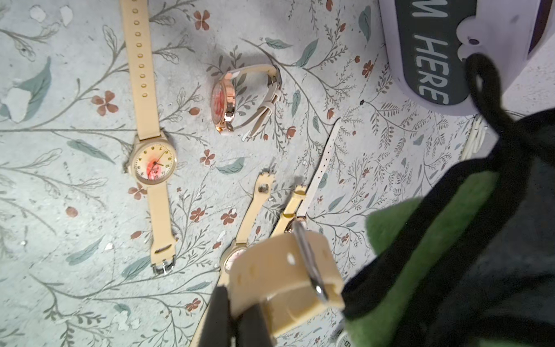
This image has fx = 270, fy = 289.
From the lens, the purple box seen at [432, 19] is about 9.1 inches away.
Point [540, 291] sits 4.5 inches from the camera.
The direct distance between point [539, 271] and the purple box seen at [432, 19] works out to 7.5 inches.
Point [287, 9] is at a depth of 7.7 inches.
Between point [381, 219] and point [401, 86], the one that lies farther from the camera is point [401, 86].
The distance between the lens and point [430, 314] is 4.5 inches.
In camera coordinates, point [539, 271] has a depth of 4.6 inches.
